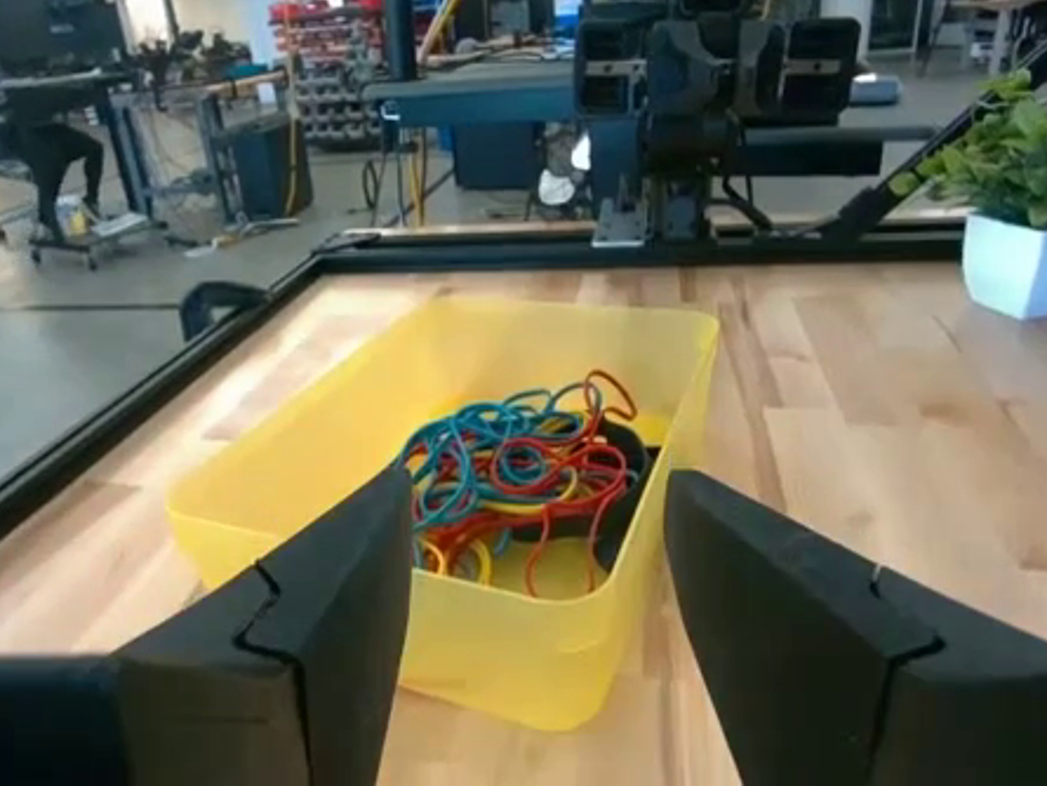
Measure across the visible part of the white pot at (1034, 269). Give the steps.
True size ≈ 5.7 cm
Edge pixels: (1033, 317), (1041, 230)
Size in the image = √((1041 - 1033)² + (317 - 230)²) = 87 px
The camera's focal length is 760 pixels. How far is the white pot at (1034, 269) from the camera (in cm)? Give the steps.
Depth = focal length · true size / size in the image = 760 · 5.7 / 87 = 49.8 cm
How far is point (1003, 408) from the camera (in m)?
0.415
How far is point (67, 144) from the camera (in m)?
3.397
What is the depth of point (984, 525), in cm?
33.3
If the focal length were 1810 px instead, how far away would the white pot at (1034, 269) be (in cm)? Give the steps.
Depth = focal length · true size / size in the image = 1810 · 5.7 / 87 = 118.6 cm
